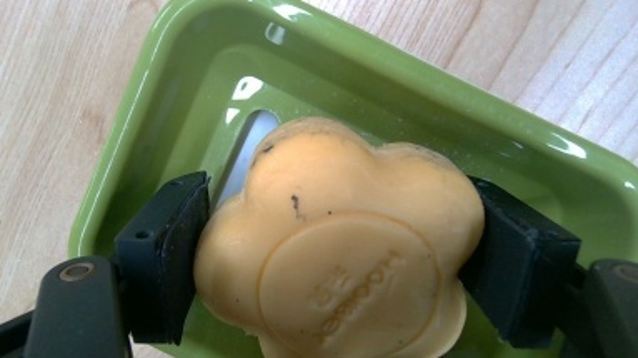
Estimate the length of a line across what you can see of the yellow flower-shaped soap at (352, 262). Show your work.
Actual size: about 5.3 cm
Edges: (210, 221), (463, 295)
Size in the image = sqrt((463 - 210)^2 + (295 - 221)^2) = 264 px
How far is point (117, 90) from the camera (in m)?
0.119
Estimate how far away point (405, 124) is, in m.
0.097
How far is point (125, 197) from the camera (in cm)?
9.3
